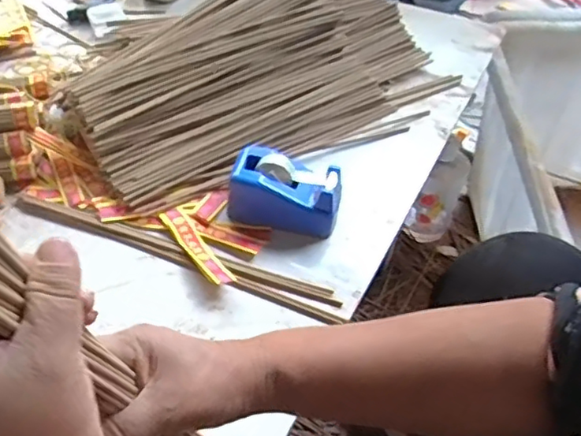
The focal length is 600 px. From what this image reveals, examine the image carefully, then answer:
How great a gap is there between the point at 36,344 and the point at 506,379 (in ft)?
0.807

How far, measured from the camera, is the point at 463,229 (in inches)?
46.46

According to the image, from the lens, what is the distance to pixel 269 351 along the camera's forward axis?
34.6 cm

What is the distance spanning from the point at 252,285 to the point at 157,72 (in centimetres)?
25.0

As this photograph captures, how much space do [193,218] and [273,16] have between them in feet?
0.844

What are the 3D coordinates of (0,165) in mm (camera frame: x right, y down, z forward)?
(-285, -52, 555)

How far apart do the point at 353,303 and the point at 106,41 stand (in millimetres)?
466

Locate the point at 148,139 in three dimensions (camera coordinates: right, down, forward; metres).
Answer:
(-0.143, -0.077, 0.590)

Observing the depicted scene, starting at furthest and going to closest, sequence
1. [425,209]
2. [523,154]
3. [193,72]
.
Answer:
1. [425,209]
2. [523,154]
3. [193,72]

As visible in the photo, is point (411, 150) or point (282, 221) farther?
point (411, 150)

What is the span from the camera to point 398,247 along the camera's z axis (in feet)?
3.634

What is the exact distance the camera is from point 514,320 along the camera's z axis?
0.359 metres

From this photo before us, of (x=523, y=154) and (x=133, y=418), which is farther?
(x=523, y=154)

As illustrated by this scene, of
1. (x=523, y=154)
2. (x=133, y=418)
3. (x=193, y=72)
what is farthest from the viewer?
(x=523, y=154)

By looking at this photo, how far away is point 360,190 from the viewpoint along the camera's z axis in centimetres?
61.6

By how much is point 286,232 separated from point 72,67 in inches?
14.43

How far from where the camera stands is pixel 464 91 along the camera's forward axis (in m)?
0.734

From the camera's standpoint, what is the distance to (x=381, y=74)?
0.725m

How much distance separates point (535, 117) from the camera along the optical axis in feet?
3.829

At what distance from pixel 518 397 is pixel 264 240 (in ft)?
0.886

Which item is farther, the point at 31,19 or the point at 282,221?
the point at 31,19

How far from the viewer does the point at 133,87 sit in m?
0.600

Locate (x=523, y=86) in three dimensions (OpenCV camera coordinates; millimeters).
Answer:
(374, -213, 1124)
